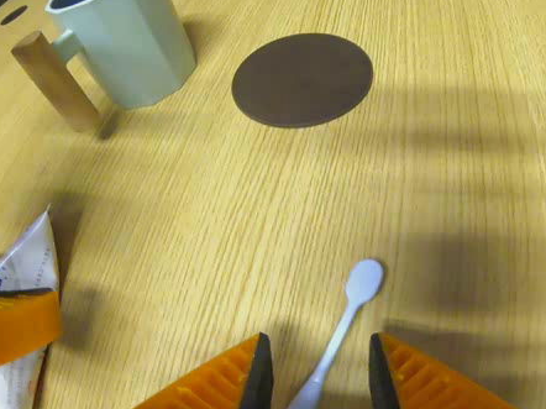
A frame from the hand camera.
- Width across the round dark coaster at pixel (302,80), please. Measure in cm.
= 9.6
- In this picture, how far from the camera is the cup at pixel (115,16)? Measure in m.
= 0.201
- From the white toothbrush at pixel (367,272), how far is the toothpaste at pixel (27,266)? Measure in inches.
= 7.2
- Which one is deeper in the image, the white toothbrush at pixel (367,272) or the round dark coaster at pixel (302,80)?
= round dark coaster
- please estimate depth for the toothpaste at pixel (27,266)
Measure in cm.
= 17.2
